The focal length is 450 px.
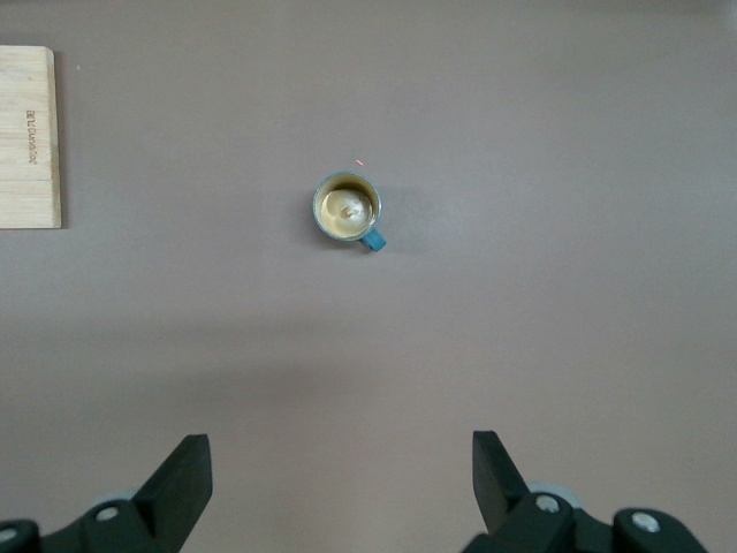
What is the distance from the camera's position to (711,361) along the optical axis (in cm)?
66.1

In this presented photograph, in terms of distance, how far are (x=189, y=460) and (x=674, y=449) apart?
2.512 feet

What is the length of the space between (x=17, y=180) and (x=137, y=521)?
674mm

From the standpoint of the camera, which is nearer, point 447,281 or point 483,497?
point 483,497

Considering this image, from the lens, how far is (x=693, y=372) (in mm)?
661

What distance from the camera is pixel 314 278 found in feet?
2.07

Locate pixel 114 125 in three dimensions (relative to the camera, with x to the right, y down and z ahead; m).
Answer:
(-0.355, -0.212, 0.610)

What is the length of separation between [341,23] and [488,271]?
404 mm

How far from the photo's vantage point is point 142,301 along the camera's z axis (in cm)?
62.4

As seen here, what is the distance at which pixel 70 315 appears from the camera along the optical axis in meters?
0.62

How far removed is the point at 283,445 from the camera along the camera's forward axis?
0.64m

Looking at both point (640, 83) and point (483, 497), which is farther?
point (640, 83)

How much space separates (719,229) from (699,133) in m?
0.14

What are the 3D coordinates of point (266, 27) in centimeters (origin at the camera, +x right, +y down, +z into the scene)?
(-14.5, -34.7, 61.1)

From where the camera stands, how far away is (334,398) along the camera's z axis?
0.64 m

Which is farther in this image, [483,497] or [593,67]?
[593,67]

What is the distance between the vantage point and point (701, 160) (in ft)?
2.11

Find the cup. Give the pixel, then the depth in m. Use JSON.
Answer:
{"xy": [349, 211], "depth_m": 0.624}
